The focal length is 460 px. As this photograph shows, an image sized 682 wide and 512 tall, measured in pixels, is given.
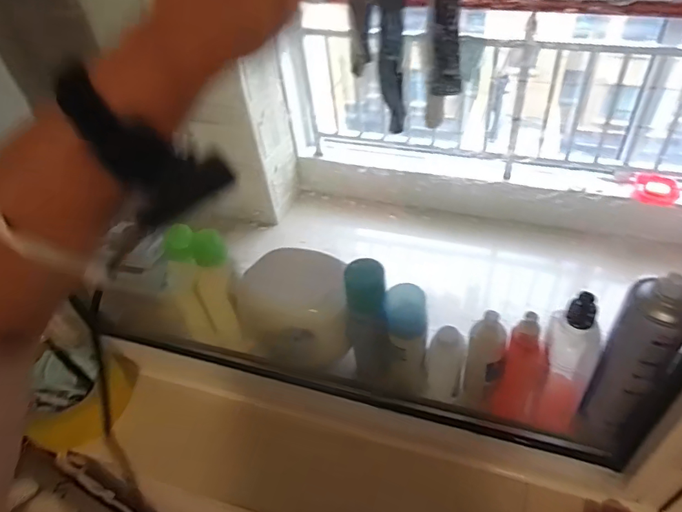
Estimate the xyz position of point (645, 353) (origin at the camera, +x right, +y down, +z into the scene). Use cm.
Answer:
(30.6, 9.8, 43.1)

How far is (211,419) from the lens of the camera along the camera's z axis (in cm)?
84.1

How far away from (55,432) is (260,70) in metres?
1.711

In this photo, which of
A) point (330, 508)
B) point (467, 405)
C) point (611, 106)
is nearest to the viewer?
point (467, 405)

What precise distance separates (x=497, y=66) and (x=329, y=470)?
1.801 m

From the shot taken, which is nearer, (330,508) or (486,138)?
(330,508)

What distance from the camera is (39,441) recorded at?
2.100ft

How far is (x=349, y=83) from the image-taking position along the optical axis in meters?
2.274

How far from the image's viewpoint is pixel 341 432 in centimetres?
91.0

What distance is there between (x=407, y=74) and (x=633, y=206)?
4.335 feet

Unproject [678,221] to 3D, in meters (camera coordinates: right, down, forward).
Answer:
(1.635, -0.168, 2.056)

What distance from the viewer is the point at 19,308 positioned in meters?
0.289

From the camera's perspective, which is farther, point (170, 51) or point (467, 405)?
point (467, 405)

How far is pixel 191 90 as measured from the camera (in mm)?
288

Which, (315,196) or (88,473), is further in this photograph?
(315,196)

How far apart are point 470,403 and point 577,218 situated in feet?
7.064

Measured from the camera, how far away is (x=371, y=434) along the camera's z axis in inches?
35.95

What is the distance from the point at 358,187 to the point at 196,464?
6.933 feet

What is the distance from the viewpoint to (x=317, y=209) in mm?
2803

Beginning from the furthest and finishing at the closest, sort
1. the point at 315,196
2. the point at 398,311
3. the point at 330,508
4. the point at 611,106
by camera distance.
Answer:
1. the point at 315,196
2. the point at 611,106
3. the point at 330,508
4. the point at 398,311

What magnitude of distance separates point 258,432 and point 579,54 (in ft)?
6.337

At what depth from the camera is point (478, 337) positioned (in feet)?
1.761

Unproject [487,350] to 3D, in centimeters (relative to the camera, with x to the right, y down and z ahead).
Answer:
(17.9, 11.4, 54.2)
